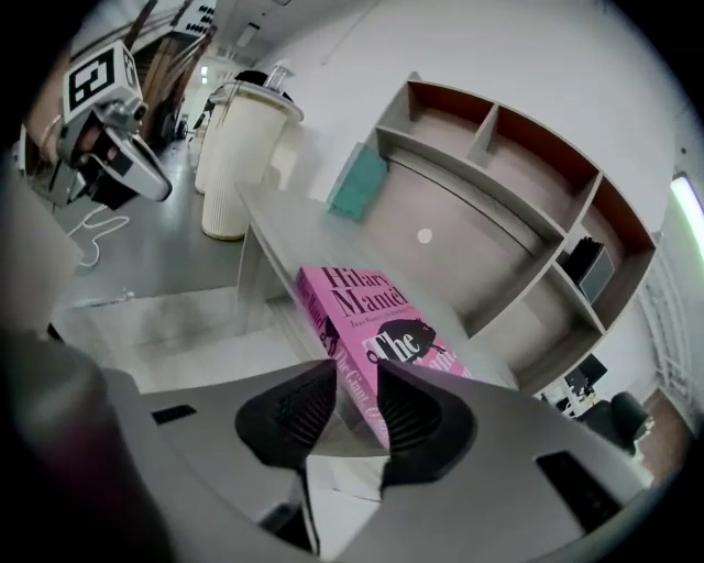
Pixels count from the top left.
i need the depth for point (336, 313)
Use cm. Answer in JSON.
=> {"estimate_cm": 16.6}
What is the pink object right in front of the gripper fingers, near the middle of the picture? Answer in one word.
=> Book
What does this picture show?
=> It shows a gripper's view of a pink Hilary Mantel book in front of a shelf unit, with another marked device off to the left.
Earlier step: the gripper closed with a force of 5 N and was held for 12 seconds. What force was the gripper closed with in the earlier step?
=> The gripper was closed with a force of 5 N.
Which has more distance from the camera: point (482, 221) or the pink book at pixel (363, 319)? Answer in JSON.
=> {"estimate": "point (482, 221)"}
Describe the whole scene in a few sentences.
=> A pink book lies just beyond the black fingers of a gripper, on a pale surface in a white-walled room. Behind it is a shelf unit with several compartments, holding a teal item and a dark object. At the upper left, another device with a black-and-white square marker on it is visible near a tall cream-coloured cylinder.
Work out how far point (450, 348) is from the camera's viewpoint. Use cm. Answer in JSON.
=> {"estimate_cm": 29.6}
